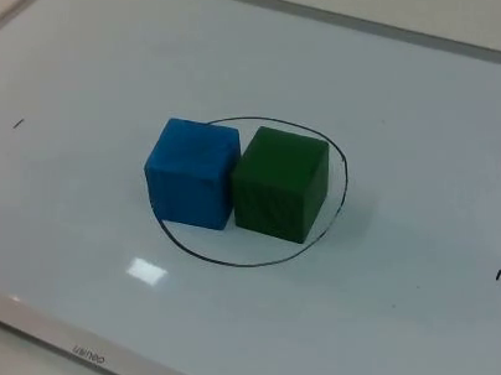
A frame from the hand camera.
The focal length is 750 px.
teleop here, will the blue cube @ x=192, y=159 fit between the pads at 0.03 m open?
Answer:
no
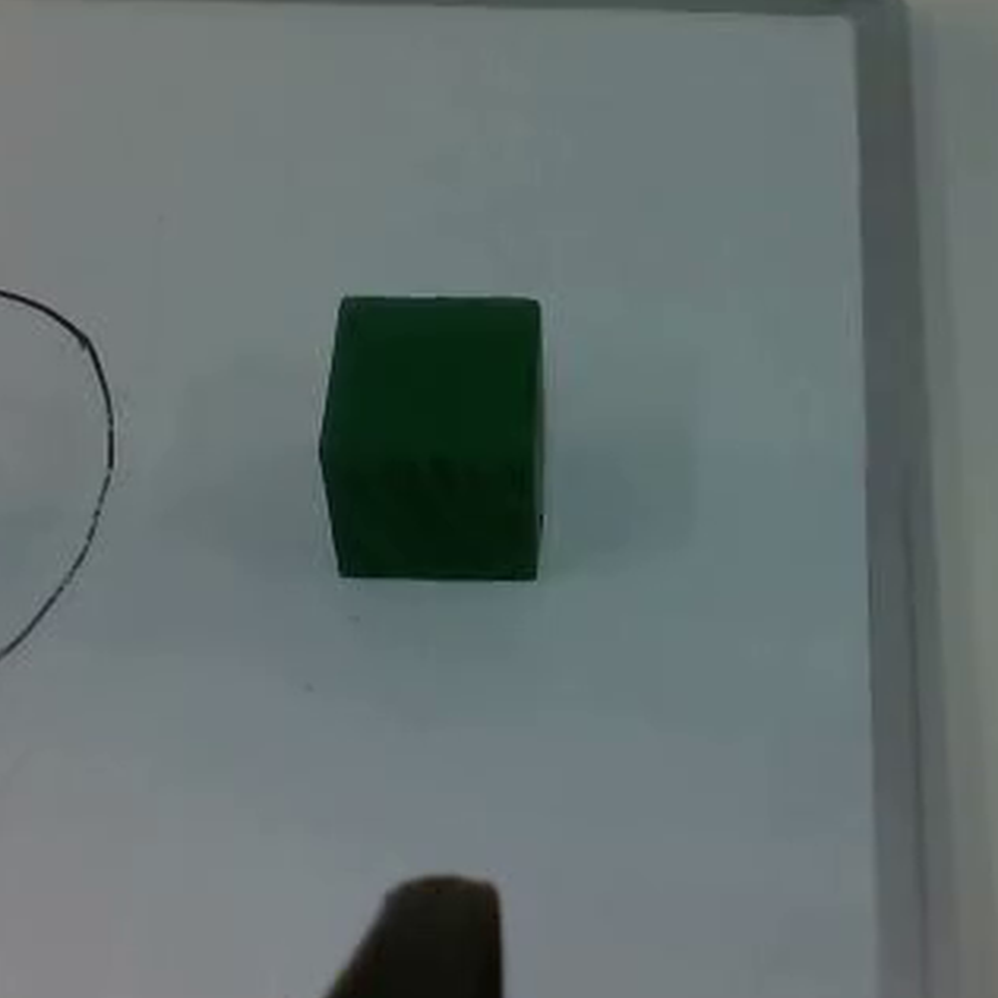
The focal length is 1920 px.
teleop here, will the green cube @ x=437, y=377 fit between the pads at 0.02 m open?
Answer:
no
